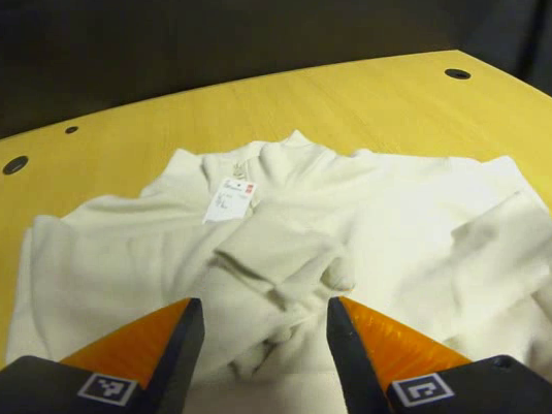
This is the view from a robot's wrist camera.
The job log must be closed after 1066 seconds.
Is the spot at pixel (300, 246) nearer to the point the photo was taken from than the spot at pixel (462, 182)? Answer: Yes
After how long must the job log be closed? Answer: 1066 seconds
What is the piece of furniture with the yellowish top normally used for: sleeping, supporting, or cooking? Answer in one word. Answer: Supporting
What's the depth of the spot at pixel (91, 114) in this frame in cm? Write numbers in words. Answer: Fifty-four centimetres
Give the depth of the spot at pixel (0, 233) relative to the camera. Give it in cm. Write numbers in words. Answer: Thirty-two centimetres
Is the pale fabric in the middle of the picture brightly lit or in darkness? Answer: Brightly lit
Distance of the garment at (103, 275) from the lens in cm? Write numbers in words. Answer: Twenty-six centimetres
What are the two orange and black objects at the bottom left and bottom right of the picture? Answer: They are the fingers of the gripper.
